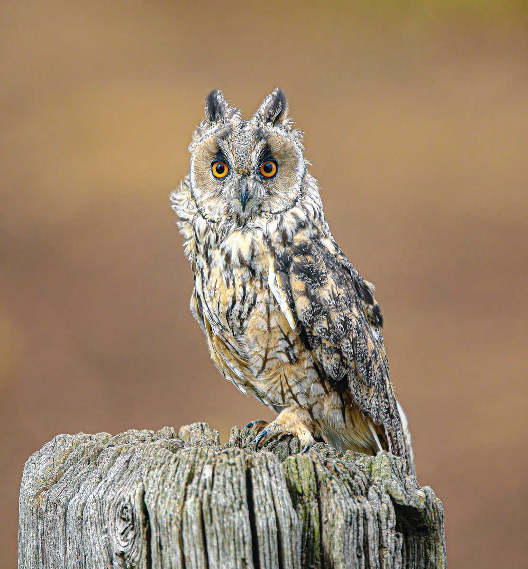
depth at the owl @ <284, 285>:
63.1 centimeters
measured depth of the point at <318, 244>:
66.9 centimeters
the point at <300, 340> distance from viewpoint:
64.4 centimeters
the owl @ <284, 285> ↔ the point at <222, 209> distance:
8.0 centimeters
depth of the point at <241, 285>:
64.4 centimeters
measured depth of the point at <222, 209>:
65.4 centimeters
